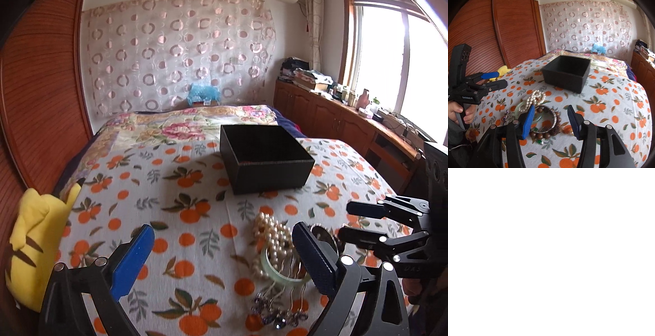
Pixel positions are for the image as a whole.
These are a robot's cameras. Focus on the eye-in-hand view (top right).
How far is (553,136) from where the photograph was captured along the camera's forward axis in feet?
0.449

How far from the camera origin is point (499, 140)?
54mm

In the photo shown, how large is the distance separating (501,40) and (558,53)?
95.1 cm

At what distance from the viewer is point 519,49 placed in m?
0.930

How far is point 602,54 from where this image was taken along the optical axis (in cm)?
142.3

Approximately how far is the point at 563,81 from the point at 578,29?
6.459 feet

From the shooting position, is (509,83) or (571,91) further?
(509,83)

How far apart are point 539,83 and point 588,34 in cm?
195.1

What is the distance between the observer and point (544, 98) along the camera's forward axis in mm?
214

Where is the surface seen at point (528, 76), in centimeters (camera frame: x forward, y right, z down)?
(32.7, -9.7, -4.6)

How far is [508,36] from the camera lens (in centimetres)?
70.9

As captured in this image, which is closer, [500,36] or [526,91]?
[526,91]

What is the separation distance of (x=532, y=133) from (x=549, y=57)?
45.19 inches

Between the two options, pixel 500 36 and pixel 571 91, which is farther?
pixel 500 36

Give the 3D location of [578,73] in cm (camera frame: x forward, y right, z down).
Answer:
(27.7, 10.1, -4.8)

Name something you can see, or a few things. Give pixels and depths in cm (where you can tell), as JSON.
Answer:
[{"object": "wooden sliding doors", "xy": [512, 32], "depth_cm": 74.0}, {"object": "pearl strand", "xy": [537, 98]}, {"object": "silver bangle", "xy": [553, 120]}, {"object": "pale green bangle", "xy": [518, 108]}, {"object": "black open box", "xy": [566, 74], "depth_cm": 19.6}]

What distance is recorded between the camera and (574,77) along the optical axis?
187mm

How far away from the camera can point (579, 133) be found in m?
0.064
